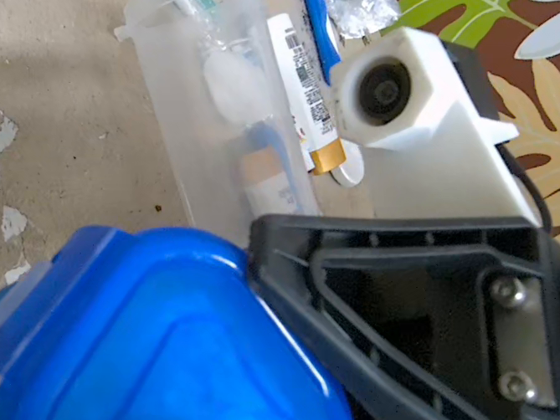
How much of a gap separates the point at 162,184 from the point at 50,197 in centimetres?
8.2

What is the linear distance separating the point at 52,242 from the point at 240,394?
168 mm

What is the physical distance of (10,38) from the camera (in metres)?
0.255

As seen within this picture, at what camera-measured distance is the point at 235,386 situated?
0.114 m

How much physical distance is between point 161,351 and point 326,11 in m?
0.507

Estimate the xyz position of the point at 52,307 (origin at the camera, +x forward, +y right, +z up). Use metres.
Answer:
(0.089, -0.038, -0.016)

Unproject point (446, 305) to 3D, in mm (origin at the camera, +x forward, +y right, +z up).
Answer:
(160, 38, -22)

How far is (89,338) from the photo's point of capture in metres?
0.089

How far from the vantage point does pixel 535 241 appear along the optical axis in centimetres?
16.5

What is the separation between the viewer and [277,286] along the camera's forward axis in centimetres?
12.1

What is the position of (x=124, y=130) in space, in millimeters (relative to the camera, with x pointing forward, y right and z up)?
(309, -88, 42)

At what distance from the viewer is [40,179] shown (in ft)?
0.827

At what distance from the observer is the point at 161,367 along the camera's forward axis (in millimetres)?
100

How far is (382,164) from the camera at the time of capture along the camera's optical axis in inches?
8.46

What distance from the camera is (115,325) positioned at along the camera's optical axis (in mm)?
94

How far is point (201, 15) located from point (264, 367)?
0.690 feet
